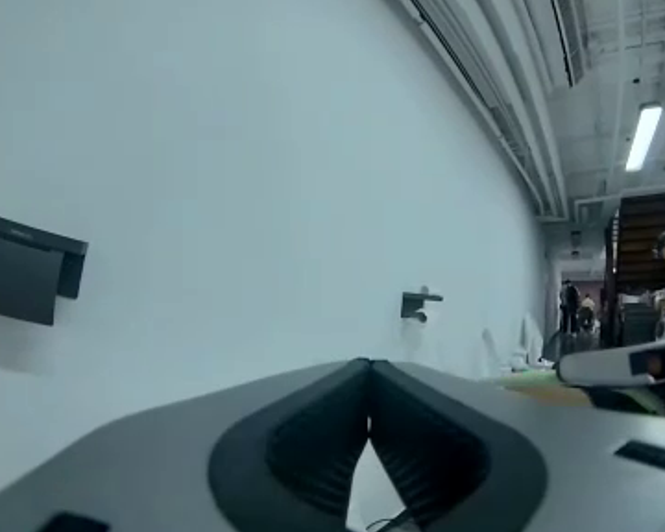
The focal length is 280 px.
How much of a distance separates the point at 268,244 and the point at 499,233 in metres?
2.05

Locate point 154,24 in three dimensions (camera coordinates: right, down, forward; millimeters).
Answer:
(-413, -508, 428)

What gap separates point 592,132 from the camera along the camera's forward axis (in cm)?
195.9

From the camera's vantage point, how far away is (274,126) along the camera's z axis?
665 millimetres

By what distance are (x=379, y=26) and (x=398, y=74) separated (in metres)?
0.25

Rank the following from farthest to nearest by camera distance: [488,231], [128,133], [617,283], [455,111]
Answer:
1. [617,283]
2. [488,231]
3. [455,111]
4. [128,133]

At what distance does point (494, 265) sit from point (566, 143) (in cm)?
193.6

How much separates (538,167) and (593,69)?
1.17m

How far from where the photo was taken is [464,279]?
148.7cm

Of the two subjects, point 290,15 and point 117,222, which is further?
point 290,15

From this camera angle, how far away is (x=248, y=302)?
2.083ft

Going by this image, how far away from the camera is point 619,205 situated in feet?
9.79

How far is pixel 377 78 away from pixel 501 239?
5.735 ft

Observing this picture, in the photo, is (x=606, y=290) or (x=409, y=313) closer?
(x=409, y=313)

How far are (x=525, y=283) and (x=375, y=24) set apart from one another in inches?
118.30

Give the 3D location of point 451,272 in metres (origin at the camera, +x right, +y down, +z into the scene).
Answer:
(0.612, 0.043, 1.360)

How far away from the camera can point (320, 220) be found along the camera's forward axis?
2.557 ft

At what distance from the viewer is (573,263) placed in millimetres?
4582

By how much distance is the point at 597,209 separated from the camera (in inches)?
127.60

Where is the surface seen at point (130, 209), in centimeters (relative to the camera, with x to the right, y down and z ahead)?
(-38.2, -9.5, 46.3)

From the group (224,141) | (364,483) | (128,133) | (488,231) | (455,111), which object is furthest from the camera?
(488,231)

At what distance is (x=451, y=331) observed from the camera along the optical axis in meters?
1.36

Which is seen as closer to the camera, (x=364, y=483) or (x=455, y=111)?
(x=364, y=483)
